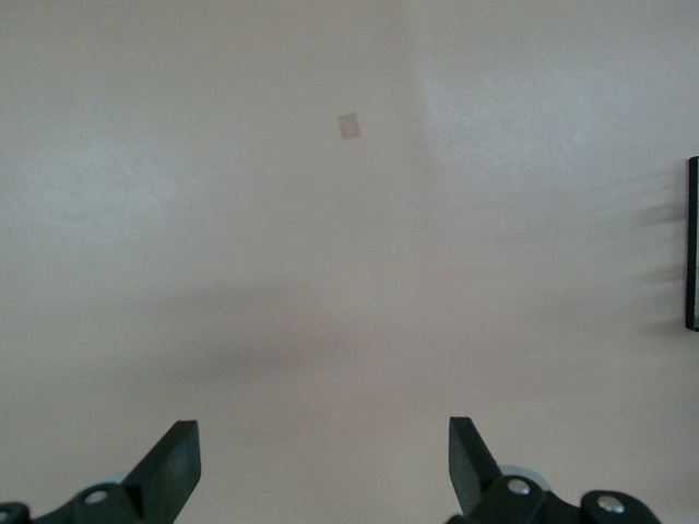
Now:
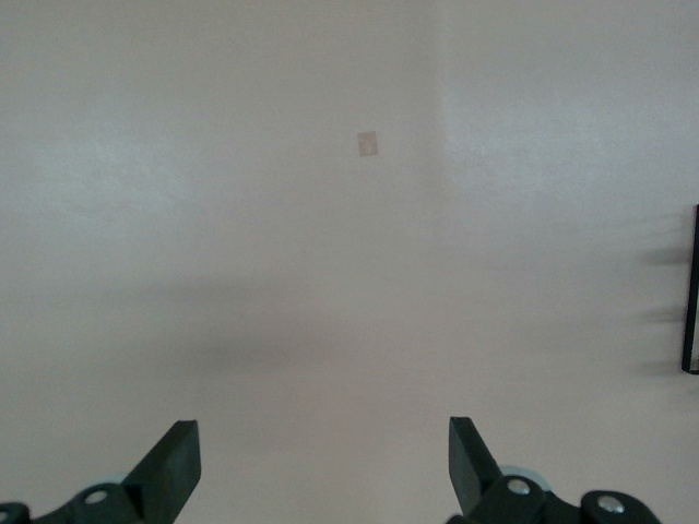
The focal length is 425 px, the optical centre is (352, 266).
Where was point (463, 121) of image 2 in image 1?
[444, 94]
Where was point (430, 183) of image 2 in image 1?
[416, 161]
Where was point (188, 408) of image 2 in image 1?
[193, 407]
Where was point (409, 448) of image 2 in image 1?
[417, 428]
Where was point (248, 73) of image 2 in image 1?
[222, 65]
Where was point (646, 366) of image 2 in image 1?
[649, 327]
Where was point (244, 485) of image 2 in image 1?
[256, 478]
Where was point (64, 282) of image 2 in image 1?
[59, 291]
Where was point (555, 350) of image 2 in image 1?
[556, 319]
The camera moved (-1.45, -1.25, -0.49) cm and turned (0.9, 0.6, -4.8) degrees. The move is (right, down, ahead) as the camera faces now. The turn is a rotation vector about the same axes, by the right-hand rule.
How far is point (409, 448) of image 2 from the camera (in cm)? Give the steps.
Match in image 1: (417, 428)
Lens distortion: small
Corrected for the turn = (417, 428) rotated by (-0.9, -0.6, 4.8) degrees = (399, 440)
Disparity in x = 399 - 409 = -10 px
Pixels from centre = 399 - 352 = 47 px
Depth = (focal length × move right - pixels from centre × move ahead) / disparity = (425 × (-1.45) - 47 × (-0.49)) / (-10) = (-616.25 - (-23.03)) / (-10) = -593.22 / (-10) = 59.3 cm
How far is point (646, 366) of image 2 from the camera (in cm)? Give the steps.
Match in image 1: (649, 327)
Lens distortion: small
Corrected for the turn = (649, 327) rotated by (-0.9, -0.6, 4.8) degrees = (637, 358)
Disparity in x = 637 - 646 = -9 px, too small to triangulate
Estimated depth ≈ 56.7 cm
